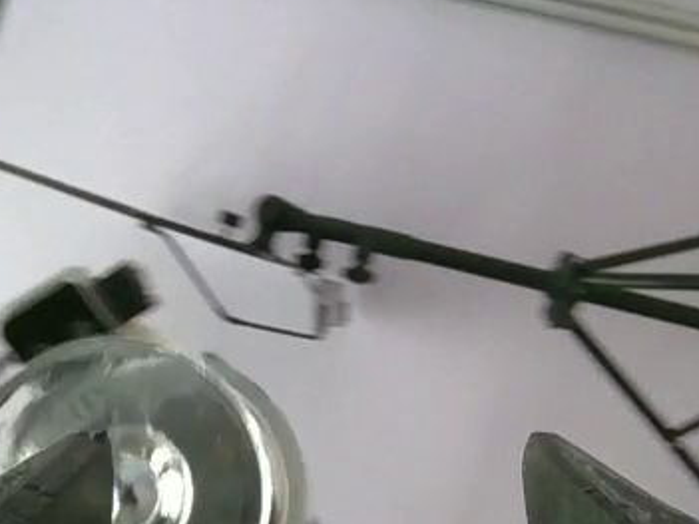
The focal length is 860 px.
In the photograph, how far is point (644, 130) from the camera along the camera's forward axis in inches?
37.37

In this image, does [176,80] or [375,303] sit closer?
[375,303]

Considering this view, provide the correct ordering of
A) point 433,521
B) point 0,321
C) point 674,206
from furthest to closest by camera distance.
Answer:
1. point 674,206
2. point 433,521
3. point 0,321

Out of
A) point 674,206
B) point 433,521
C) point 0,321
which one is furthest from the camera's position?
point 674,206

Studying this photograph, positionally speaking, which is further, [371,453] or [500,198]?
[500,198]

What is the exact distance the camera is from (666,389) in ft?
2.880

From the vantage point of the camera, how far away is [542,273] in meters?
0.703

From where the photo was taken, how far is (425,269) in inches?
35.60

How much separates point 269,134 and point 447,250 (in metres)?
0.329

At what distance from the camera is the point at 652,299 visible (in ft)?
2.307

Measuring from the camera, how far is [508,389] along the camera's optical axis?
879mm

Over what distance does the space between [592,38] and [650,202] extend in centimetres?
19.5

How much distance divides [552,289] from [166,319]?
0.420m

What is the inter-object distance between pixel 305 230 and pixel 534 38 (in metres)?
0.415

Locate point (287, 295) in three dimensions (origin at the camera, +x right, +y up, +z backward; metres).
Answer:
(-0.065, -0.037, -0.906)

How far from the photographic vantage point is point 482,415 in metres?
0.875

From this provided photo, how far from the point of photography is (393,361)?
88.7 cm

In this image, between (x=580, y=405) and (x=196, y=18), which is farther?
(x=196, y=18)

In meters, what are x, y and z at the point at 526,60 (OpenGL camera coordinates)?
(0.195, 0.220, -0.971)

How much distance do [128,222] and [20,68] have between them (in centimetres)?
22.3

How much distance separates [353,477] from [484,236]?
11.44 inches

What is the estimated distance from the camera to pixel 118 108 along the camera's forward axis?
0.973 m

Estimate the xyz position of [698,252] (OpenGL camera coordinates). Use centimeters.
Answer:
(36.1, 0.9, -90.0)
